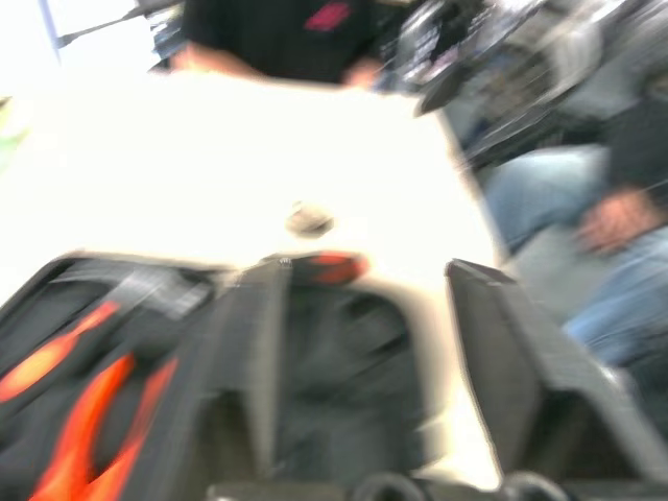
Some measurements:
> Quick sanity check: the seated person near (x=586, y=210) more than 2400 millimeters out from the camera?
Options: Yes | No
No
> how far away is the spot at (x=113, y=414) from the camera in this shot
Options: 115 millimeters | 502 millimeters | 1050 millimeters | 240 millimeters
240 millimeters
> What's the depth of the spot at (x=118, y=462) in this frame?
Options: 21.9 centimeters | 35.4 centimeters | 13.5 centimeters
21.9 centimeters
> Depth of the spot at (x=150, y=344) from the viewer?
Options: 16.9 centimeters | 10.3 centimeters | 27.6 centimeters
27.6 centimeters
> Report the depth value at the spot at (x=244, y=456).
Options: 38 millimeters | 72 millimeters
72 millimeters
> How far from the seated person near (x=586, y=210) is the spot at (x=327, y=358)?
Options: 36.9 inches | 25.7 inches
36.9 inches
